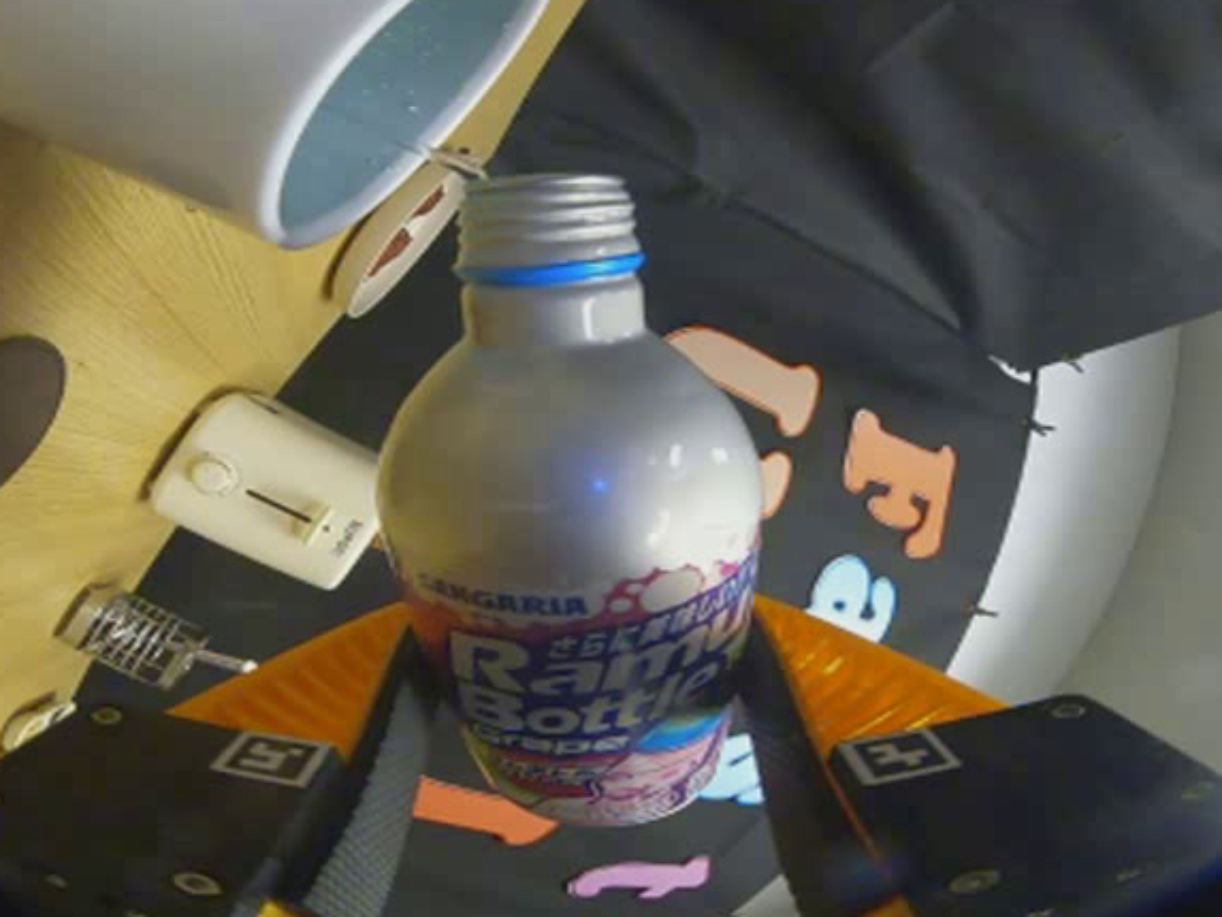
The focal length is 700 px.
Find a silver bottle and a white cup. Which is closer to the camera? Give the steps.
Silver bottle: pixel (564, 459), depth ≈ 9.3 cm
White cup: pixel (242, 15), depth ≈ 6.8 cm
Depths: 6.8 < 9.3
Answer: white cup
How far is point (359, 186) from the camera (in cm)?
12.5
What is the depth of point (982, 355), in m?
1.190
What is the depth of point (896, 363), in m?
1.149
